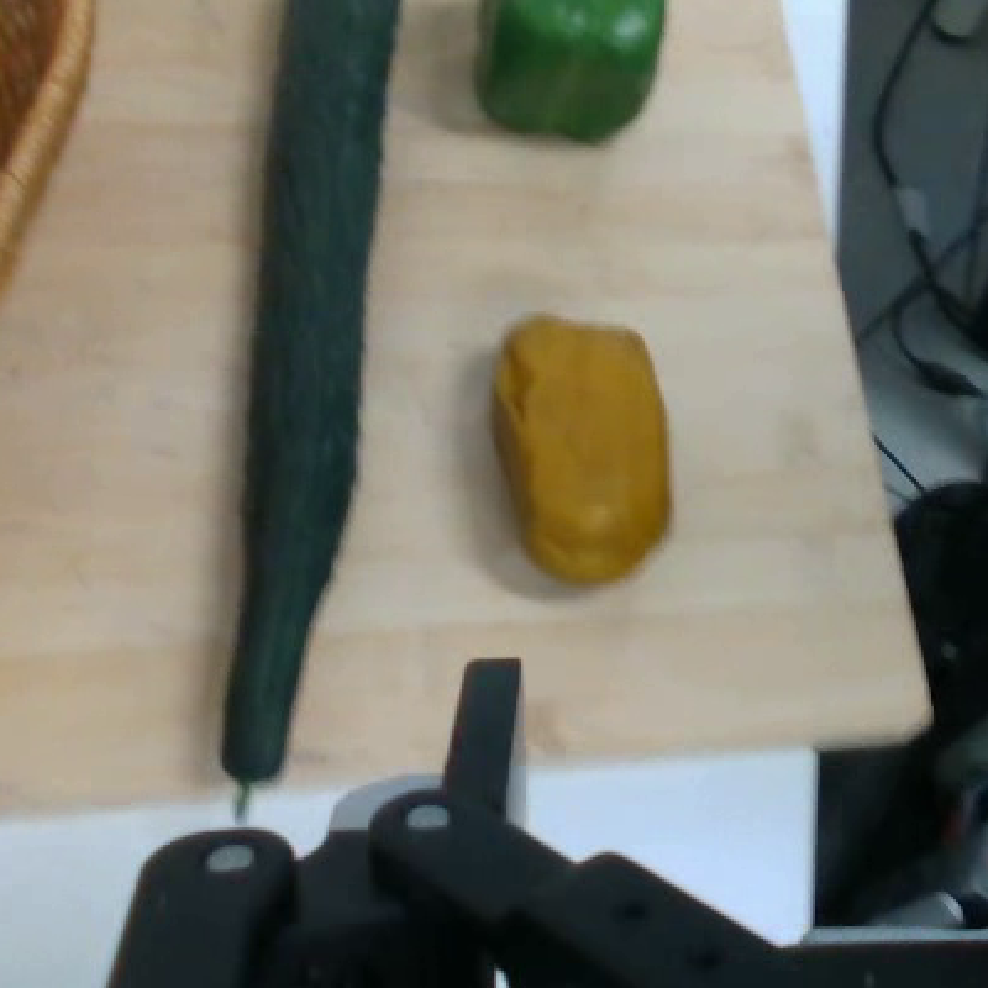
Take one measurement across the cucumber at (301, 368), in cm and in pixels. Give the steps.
Real size ~ 3.3 cm
Edge pixels: (254, 364), (359, 375)
Apparent size = sqrt((359 - 254)**2 + (375 - 364)**2) = 106 px
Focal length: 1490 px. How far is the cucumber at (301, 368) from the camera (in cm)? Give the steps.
Depth = focal length * real size / apparent size = 1490 * 3.3 / 106 = 46.4 cm
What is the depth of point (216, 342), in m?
0.507
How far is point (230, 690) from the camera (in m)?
0.437
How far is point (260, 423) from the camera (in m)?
0.467
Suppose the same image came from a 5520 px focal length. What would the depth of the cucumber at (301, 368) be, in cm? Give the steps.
Depth = focal length * real size / apparent size = 5520 * 3.3 / 106 = 171.8 cm
